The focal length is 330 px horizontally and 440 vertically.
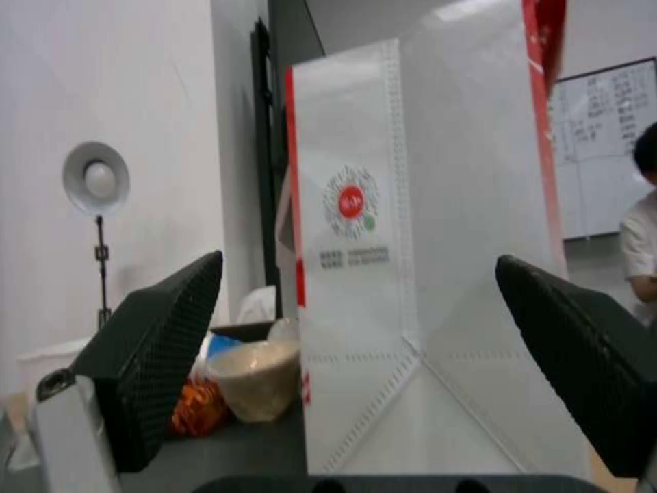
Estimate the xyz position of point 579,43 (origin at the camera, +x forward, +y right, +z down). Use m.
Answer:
(2.434, 1.830, -1.137)

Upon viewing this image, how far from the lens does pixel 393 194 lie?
0.258 metres

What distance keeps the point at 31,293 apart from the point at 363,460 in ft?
4.469

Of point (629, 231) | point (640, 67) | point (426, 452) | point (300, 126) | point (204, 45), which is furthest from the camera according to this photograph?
point (640, 67)

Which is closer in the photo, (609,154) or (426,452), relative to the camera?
(426,452)

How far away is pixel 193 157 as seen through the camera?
100.3 centimetres

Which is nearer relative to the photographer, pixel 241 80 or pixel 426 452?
pixel 426 452

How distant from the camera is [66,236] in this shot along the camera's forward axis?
3.611 ft

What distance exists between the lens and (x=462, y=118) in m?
0.232

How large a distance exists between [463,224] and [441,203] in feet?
0.064

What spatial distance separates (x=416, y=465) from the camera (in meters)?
0.243

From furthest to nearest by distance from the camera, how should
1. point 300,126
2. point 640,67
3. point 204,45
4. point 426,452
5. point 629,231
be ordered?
1. point 640,67
2. point 629,231
3. point 204,45
4. point 300,126
5. point 426,452

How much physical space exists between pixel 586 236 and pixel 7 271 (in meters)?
3.152

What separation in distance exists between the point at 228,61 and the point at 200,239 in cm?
45.2

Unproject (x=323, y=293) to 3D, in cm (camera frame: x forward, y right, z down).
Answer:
(27.5, -0.6, 2.8)

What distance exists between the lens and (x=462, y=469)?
22.9cm

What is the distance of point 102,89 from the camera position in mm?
1081

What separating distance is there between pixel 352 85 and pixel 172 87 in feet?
3.124

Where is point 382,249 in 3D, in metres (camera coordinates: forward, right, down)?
(0.260, 0.040, 0.001)

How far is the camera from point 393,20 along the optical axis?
281.9 cm

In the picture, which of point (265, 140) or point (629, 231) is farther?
point (629, 231)

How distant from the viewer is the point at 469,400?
9.04 inches

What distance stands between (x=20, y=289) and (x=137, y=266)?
18.90 inches
